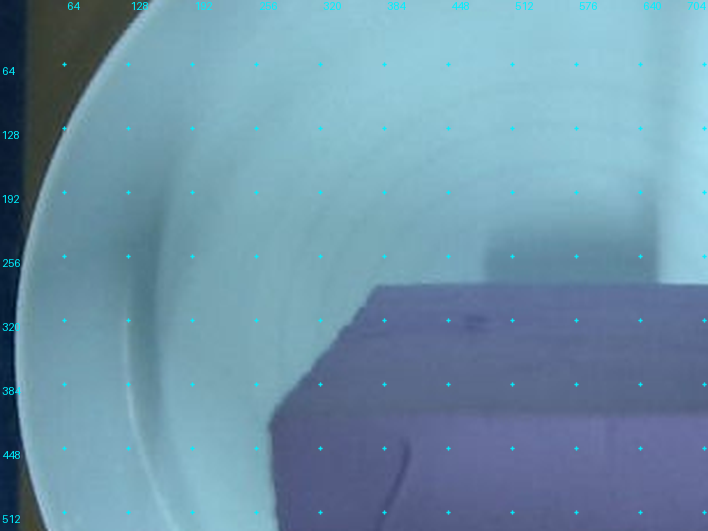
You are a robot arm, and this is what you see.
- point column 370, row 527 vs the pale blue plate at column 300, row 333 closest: Point column 370, row 527
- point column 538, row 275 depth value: 0.193 meters
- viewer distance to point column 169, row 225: 0.200 meters
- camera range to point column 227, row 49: 0.188 meters
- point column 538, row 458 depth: 0.116 meters
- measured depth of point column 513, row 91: 0.186 meters
